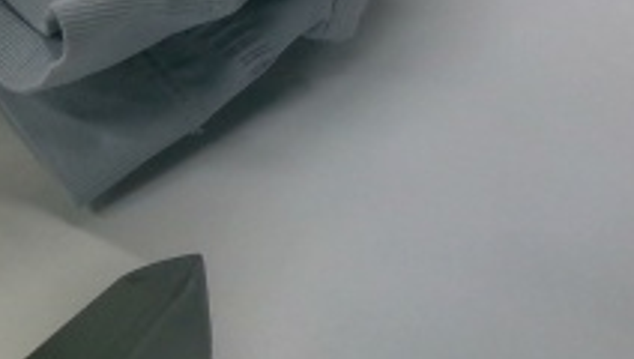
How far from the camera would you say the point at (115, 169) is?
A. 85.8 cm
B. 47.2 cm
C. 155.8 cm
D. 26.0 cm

D

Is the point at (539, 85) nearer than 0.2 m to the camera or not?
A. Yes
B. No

B

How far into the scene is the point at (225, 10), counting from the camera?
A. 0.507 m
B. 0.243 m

B

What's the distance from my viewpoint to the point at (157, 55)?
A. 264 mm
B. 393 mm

A

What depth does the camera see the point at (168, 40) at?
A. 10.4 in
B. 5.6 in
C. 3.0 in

A

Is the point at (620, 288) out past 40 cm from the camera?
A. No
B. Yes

A

